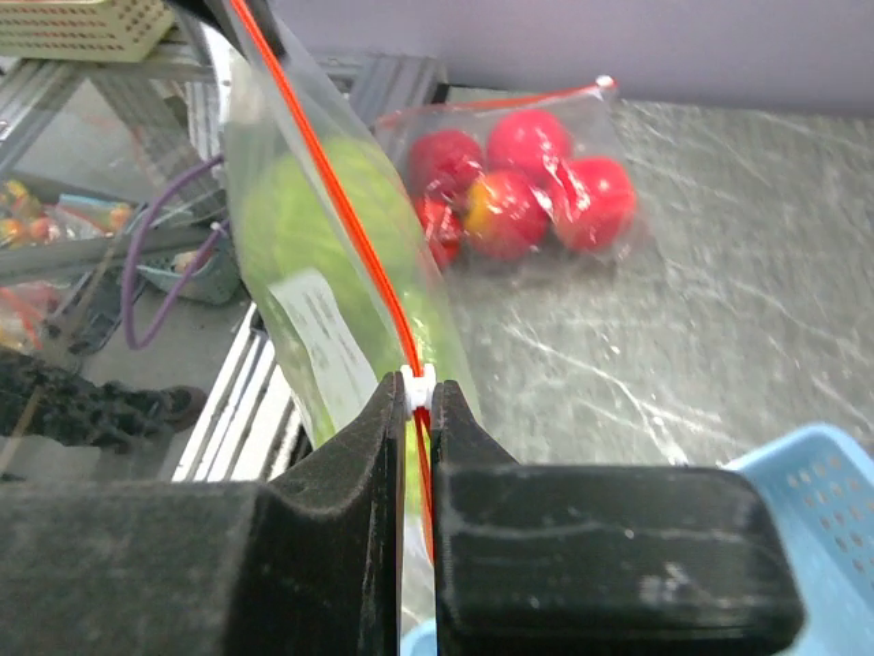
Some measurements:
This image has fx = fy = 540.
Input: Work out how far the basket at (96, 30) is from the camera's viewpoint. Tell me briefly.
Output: 25.7 in or so.
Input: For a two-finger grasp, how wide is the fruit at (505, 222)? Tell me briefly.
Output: Looks like 2.5 in.
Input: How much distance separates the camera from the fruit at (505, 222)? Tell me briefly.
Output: It's roughly 17.6 in from the lens.
